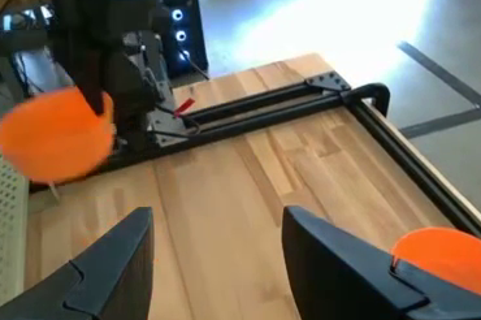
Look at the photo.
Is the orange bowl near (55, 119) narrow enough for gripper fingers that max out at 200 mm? Yes
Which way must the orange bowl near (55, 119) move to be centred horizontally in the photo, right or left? Right
